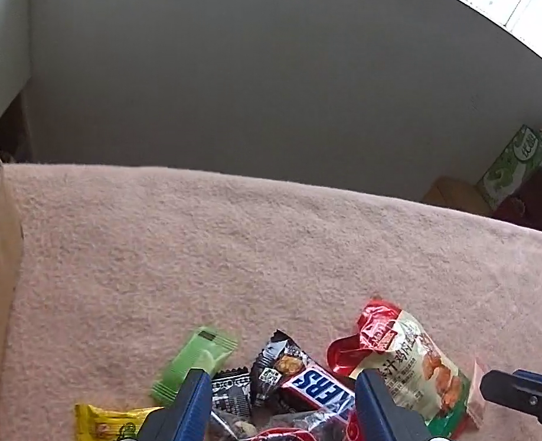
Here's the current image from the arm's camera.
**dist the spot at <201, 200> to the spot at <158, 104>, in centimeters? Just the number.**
48.0

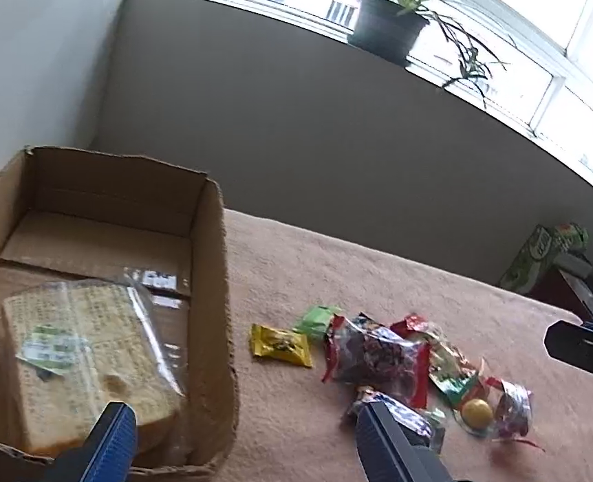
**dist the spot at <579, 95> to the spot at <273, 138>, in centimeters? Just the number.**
166.5

